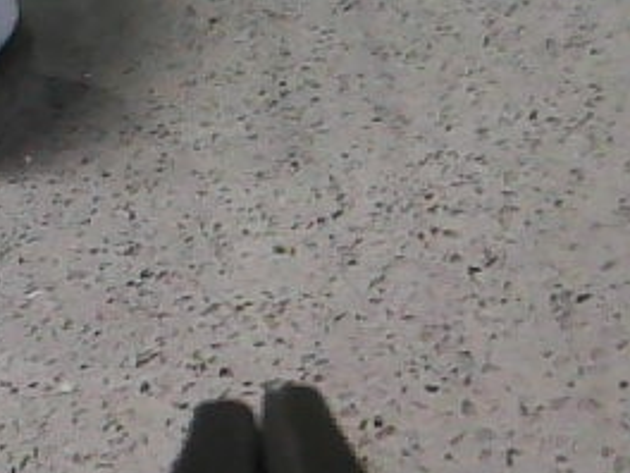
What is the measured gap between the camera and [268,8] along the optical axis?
335 millimetres

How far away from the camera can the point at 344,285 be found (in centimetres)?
25.0

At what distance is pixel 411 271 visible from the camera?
0.248 meters

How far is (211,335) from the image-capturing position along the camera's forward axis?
0.819 feet

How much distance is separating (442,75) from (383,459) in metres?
0.111

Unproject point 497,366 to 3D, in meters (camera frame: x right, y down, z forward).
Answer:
(0.034, 0.024, 0.225)

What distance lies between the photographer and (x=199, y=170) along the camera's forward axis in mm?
290

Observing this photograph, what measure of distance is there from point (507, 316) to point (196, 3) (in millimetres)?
160

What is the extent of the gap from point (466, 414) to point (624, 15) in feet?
0.399

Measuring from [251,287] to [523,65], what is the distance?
0.089 metres

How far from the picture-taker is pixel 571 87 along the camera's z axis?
0.276 metres

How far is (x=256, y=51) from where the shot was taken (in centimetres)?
32.1

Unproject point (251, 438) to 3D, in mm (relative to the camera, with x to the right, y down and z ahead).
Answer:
(-6, 17, 103)

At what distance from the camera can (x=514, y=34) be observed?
0.295 metres

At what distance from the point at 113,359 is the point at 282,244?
4.5cm

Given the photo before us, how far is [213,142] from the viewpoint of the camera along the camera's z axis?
29.7 cm

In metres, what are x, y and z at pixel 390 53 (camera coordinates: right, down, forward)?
(0.020, -0.048, 0.304)
